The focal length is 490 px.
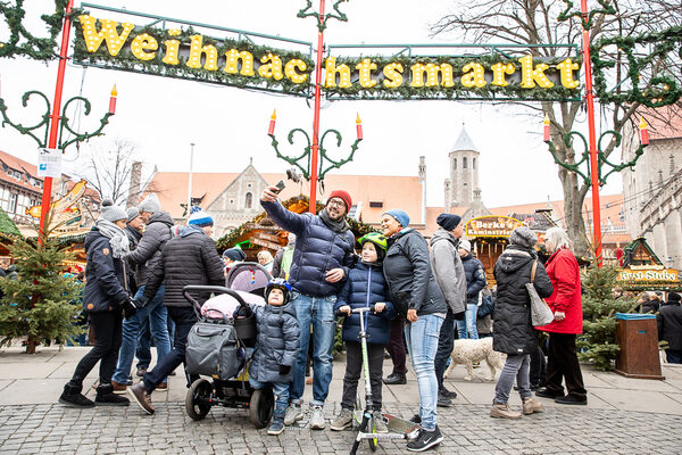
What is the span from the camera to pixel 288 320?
13.4 feet

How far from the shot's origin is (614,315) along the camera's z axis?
7262mm

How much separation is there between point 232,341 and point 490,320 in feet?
17.8

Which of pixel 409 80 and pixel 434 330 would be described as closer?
pixel 434 330

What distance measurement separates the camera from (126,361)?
5.09m

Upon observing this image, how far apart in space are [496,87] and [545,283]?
17.7ft

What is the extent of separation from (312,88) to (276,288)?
18.9ft

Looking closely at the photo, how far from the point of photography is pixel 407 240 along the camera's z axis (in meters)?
4.09

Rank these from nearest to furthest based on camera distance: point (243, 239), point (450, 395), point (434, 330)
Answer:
point (434, 330)
point (450, 395)
point (243, 239)

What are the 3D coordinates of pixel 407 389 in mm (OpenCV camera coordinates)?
(784, 1909, 5746)

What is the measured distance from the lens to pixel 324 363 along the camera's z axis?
425 cm

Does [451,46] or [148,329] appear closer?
[148,329]

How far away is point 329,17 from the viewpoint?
8.70 metres

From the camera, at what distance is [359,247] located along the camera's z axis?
28.7 ft

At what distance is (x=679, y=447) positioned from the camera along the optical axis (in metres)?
3.99

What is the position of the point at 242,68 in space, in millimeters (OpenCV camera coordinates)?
(-1763, -2843, 8742)

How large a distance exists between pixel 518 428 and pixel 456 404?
0.91 metres

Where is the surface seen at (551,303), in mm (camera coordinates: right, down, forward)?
(2433, 872, 5625)

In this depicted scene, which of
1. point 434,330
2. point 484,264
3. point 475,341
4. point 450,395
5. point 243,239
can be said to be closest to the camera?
point 434,330

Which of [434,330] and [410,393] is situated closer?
[434,330]

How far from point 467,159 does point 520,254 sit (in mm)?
76159

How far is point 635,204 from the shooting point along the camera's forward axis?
52344 mm

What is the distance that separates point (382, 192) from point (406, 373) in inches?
1868
